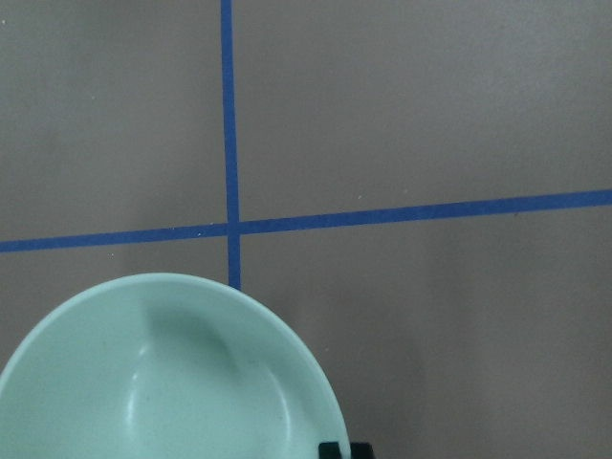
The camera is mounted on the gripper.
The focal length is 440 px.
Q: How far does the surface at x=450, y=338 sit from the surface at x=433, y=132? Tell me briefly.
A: My estimate is 14.1 cm.
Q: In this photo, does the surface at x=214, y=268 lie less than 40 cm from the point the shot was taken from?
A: Yes.
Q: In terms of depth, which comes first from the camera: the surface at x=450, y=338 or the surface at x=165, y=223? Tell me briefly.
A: That would be the surface at x=450, y=338.
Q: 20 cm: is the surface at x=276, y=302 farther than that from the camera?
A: Yes.
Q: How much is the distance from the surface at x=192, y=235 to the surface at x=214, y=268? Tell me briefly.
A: Best guess: 3.2 cm.
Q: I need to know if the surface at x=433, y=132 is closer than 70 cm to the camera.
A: Yes.
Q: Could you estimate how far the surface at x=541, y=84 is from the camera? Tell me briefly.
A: About 29.5 cm.
